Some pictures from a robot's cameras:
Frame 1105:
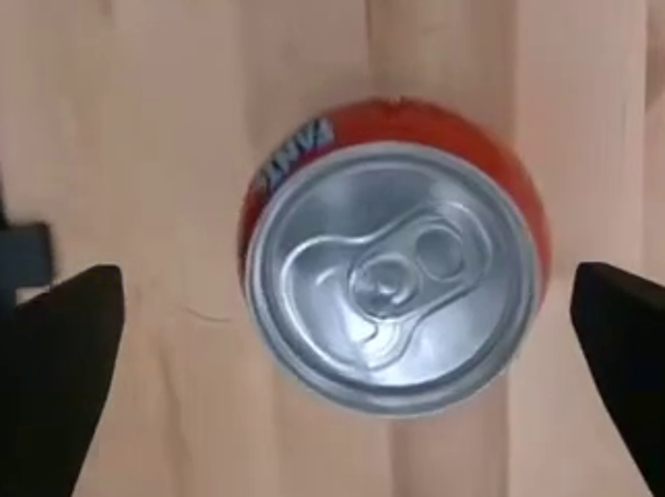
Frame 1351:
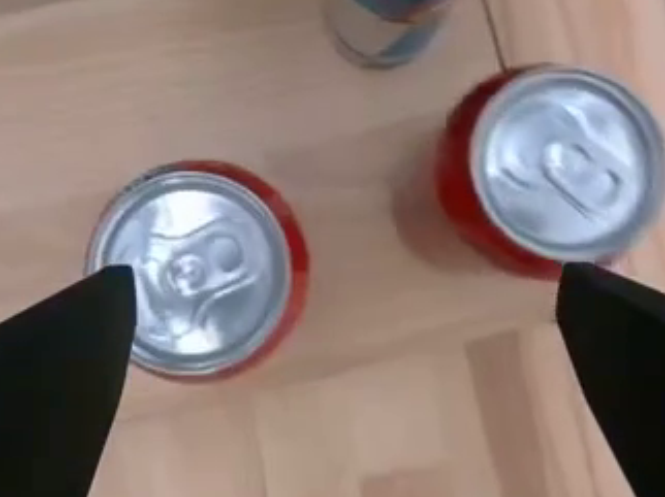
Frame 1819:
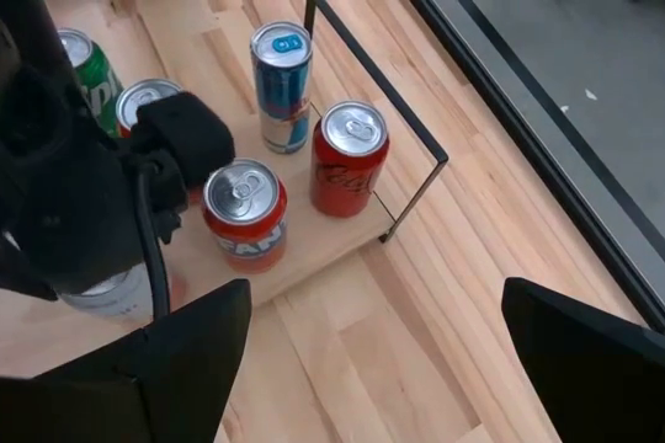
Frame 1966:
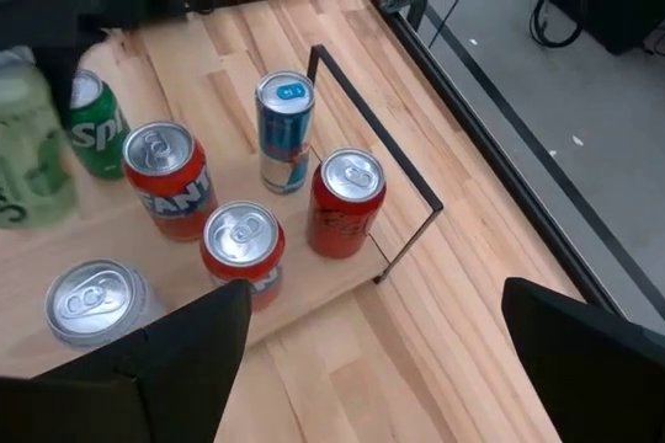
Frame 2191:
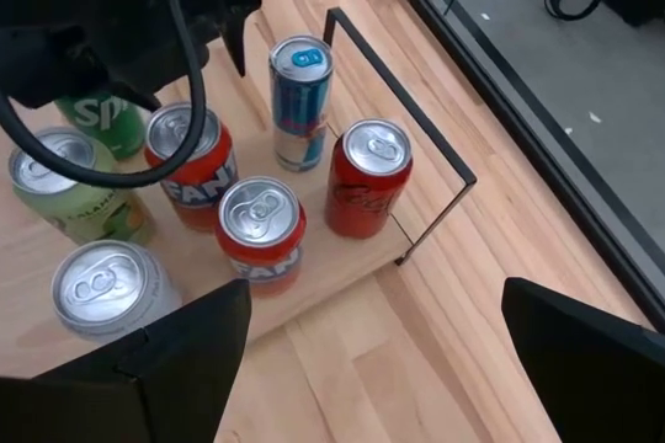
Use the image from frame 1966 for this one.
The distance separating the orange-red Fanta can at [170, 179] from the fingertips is 26.3 cm.
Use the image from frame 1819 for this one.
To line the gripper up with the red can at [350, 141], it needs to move 0.7 cm to the left.
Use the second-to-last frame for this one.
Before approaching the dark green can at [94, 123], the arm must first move 26.2 cm to the left and 1.0 cm up.
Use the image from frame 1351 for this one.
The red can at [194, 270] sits 8.2 cm from the gripper's fingertips.
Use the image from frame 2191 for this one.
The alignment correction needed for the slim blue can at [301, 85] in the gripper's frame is 4.6 cm to the left and 4.7 cm up.
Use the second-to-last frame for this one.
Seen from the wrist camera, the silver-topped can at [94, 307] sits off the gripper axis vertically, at 8.9 cm down.
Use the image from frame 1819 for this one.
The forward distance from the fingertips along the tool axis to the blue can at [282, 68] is 26.3 cm.
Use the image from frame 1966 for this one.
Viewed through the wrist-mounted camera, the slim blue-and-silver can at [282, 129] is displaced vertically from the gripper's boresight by 0.7 cm up.
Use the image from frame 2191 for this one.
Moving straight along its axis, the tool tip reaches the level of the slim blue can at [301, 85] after 24.3 cm.
